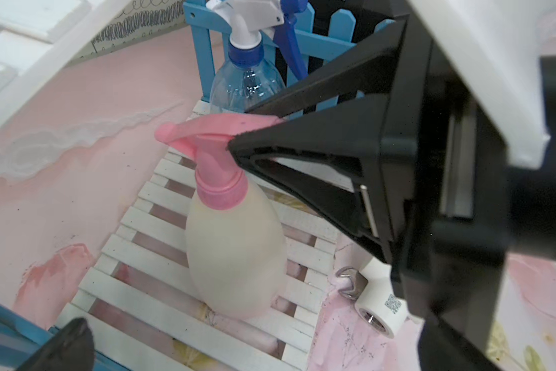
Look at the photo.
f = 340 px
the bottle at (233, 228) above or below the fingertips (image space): Above.
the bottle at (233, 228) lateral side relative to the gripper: Left.
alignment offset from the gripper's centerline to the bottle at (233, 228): Left 13 mm, down 47 mm.
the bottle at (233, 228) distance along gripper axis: 99 mm.
